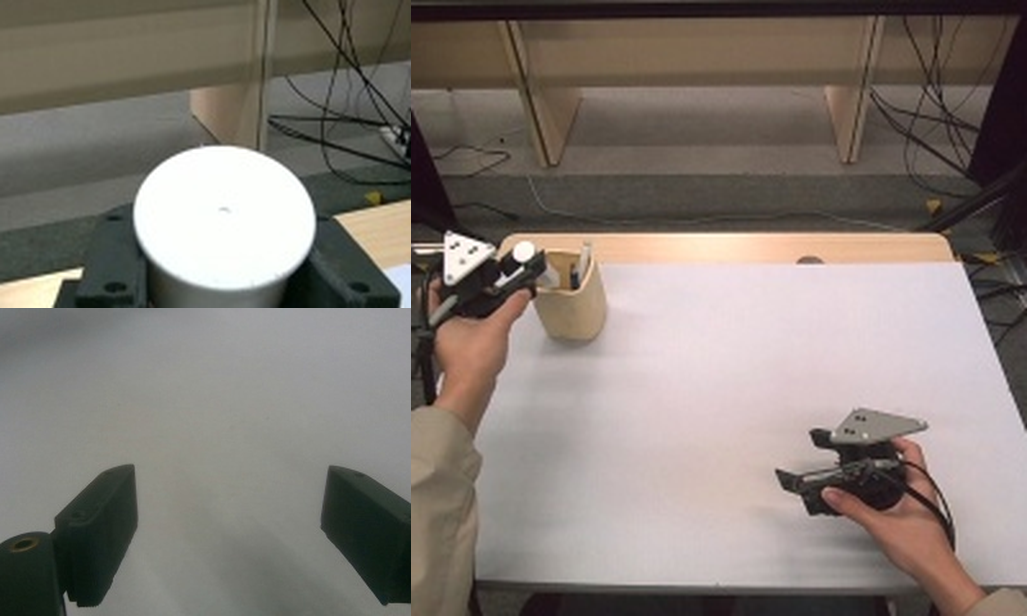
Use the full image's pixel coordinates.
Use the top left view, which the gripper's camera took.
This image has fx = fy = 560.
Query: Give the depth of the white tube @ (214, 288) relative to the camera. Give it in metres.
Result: around 0.082 m
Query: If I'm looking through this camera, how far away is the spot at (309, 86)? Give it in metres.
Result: around 2.136 m
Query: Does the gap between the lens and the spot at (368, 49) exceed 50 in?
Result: yep
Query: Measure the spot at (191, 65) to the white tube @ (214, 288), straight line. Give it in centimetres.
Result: around 159.0 cm
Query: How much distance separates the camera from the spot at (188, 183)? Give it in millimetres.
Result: around 95 mm
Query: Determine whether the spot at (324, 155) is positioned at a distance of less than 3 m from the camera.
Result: yep
